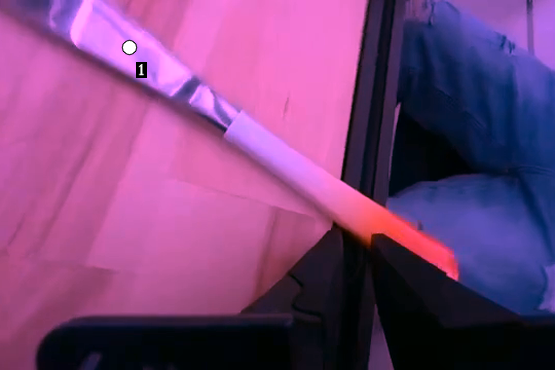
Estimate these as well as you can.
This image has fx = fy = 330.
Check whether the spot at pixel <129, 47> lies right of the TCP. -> no
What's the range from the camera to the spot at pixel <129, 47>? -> Looks like 86 millimeters.
